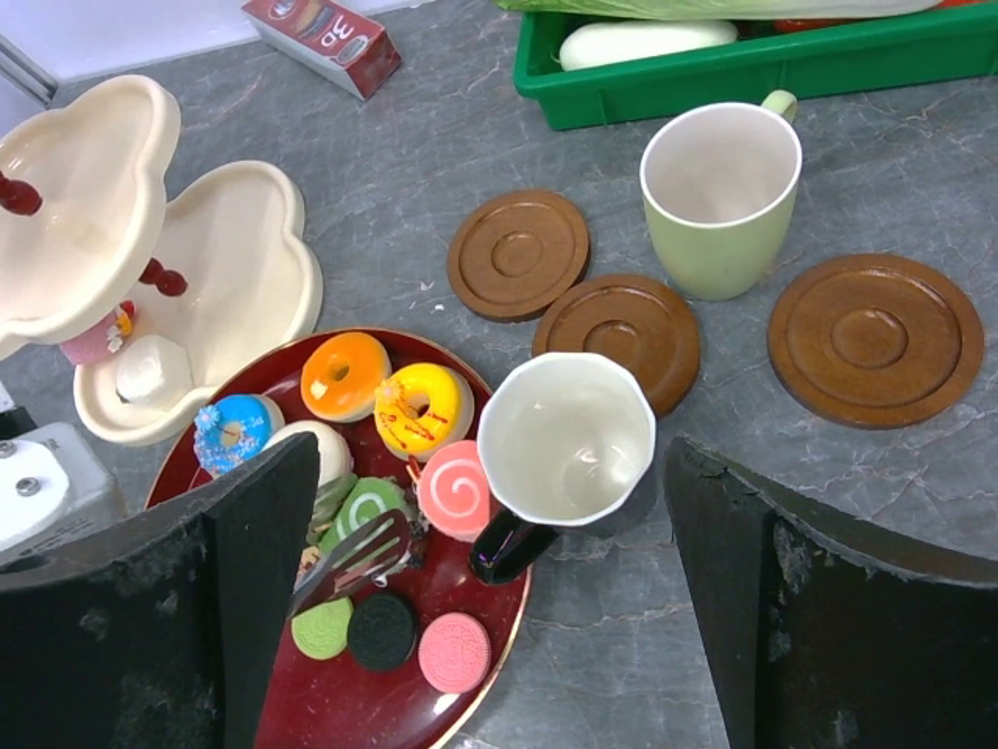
1. To centre the pale green mug located at (722, 167), which direction would be productive to pan, right or left?
right
2. If someone at the camera is told to take the leftmost of the two, which do they pick, the blue donut located at (234, 429) or the pale green mug located at (722, 167)?
the blue donut
3. If the screen darkens row by row starting at the bottom, which of the blue donut located at (234, 429) or the pale green mug located at (722, 167) goes dark first?
the blue donut
4. Measuring sideways from the blue donut located at (234, 429), which edge of the frame, left or right, could a ruler reach in the shortest distance?
left
